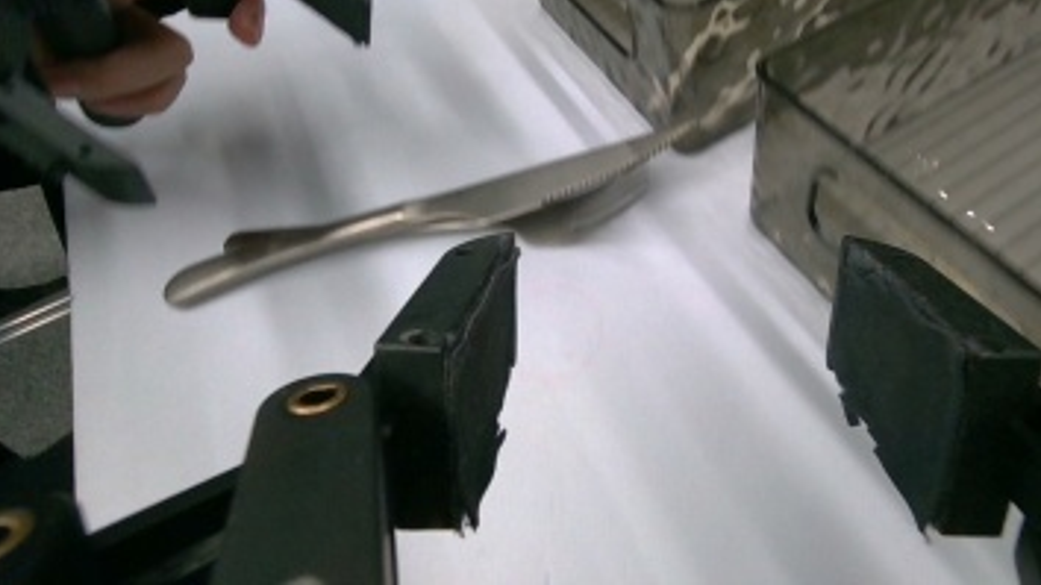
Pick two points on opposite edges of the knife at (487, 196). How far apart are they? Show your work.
Physical span ≈ 21.7 cm
Opposite edges: (167, 282), (665, 149)
Span in the image = √((665 − 167)² + (282 − 149)²) = 515 px
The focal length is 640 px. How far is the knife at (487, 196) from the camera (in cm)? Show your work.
Depth = focal length × physical span / span in the image = 640 × 21.7 / 515 = 27.0 cm
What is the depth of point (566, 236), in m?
0.265
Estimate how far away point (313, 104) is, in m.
0.338
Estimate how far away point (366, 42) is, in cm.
24.4
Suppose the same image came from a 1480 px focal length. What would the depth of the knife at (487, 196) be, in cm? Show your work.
Depth = focal length × physical span / span in the image = 1480 × 21.7 / 515 = 62.4 cm
